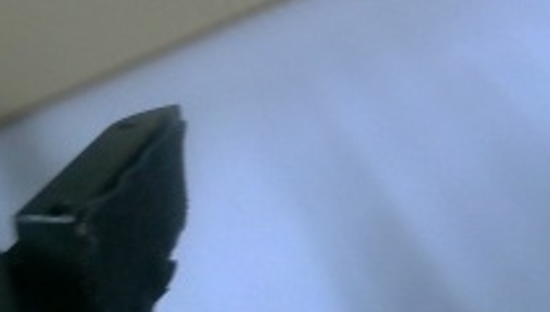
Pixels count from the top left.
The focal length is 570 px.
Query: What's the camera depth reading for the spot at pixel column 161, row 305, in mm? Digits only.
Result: 229
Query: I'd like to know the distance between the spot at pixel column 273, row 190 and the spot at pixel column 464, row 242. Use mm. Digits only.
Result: 81
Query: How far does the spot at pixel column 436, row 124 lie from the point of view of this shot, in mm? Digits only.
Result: 245
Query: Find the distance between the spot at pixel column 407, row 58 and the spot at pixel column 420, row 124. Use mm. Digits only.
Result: 36
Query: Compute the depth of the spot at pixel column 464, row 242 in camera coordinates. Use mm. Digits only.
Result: 219
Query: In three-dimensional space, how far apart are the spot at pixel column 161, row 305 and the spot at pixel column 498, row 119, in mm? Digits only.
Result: 159
